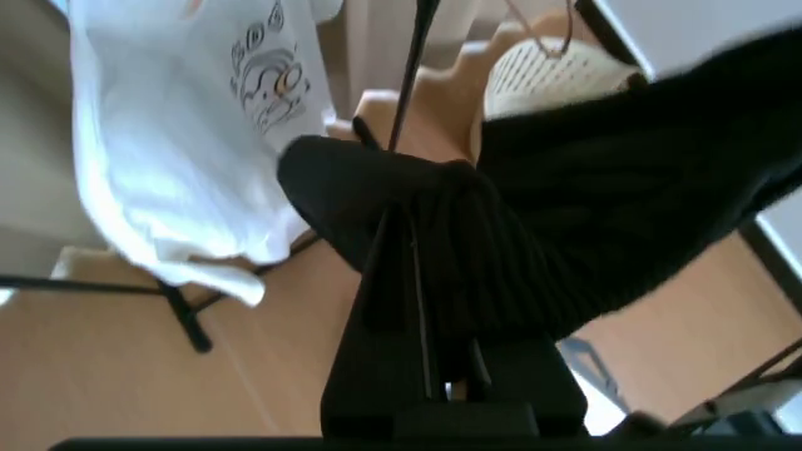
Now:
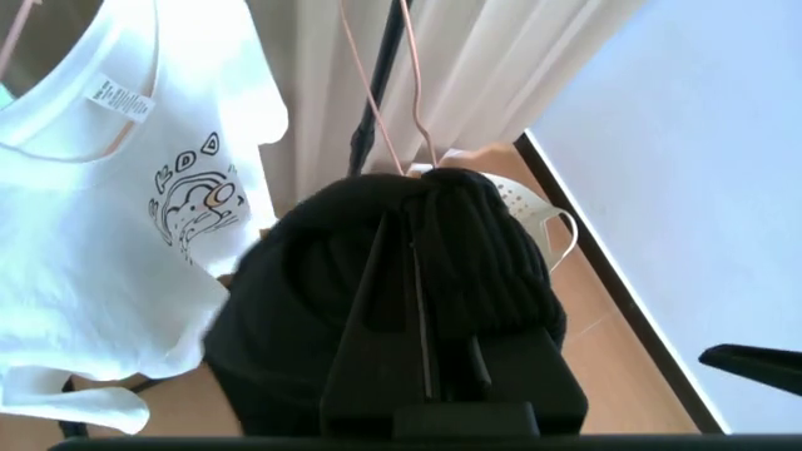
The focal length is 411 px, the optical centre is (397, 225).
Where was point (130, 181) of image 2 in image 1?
[214, 53]
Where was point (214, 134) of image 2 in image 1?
[278, 4]
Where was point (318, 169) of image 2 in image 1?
[369, 57]
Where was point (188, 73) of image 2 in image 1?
out of view
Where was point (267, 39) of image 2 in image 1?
out of view
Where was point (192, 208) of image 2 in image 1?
[264, 96]
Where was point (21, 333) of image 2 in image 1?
[160, 199]
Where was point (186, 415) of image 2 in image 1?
[278, 306]
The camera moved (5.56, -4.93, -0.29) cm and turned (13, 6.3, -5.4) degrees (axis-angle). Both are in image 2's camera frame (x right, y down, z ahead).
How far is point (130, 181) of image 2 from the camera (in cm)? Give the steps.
Match in image 1: (214, 53)
Lens distortion: small
With the camera's turn undone = (214, 53) rotated by (-13, -6.3, 5.4) degrees = (185, 131)
Parallax in x = 185 - 130 = 55 px
Pixels from centre = 185 - 397 = -212 px
Depth = (focal length * move right - pixels from centre * move ahead) / parallax = (411 * 5.56 - (-212) * (-0.29)) / 55 = (2285.16 - 61.48) / 55 = 2223.68 / 55 = 40.4 cm
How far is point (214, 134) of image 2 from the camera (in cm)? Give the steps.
Match in image 1: (278, 4)
Lens distortion: small
With the camera's turn undone = (278, 4) rotated by (-13, -6.3, 5.4) degrees = (257, 96)
Parallax in x = 257 - 214 = 43 px
Pixels from centre = 257 - 397 = -140 px
Depth = (focal length * move right - pixels from centre * move ahead) / parallax = (411 * 5.56 - (-140) * (-0.29)) / 43 = (2285.16 - 40.6) / 43 = 2244.56 / 43 = 52.2 cm
